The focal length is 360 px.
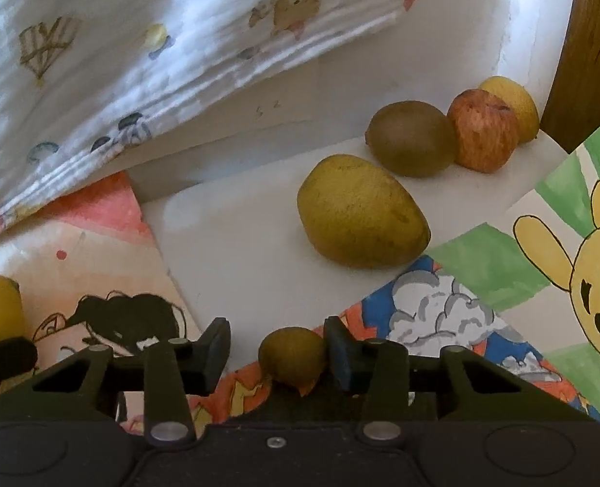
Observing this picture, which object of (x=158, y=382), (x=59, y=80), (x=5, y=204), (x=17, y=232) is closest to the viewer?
(x=158, y=382)

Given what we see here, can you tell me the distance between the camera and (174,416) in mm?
57

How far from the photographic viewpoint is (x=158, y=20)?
14.1 cm

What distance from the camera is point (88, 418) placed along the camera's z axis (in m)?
0.051

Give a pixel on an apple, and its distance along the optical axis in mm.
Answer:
(485, 130), 232 mm

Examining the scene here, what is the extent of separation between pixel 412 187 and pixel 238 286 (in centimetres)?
14.0

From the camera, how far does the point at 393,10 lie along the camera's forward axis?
7.53 inches

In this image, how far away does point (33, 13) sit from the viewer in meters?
0.099

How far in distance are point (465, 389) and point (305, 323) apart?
4.33 inches

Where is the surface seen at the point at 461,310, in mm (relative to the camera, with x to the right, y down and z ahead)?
(84, 35, 173)

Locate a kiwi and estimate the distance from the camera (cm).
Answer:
(410, 138), 23.1 cm

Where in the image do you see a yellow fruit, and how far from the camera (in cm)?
(513,100), 25.6 cm

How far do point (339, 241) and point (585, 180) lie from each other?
0.230 metres

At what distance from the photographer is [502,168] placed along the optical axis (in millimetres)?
264

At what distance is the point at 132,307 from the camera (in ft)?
0.580

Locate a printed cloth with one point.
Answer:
(117, 27)

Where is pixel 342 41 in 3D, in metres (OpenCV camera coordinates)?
(0.027, -0.119, 0.191)

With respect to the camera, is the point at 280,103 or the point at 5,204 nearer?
the point at 5,204

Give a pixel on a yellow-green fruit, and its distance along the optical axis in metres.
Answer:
(361, 213), 0.170 metres

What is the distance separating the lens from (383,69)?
0.820ft

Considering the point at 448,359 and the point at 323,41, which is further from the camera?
the point at 323,41
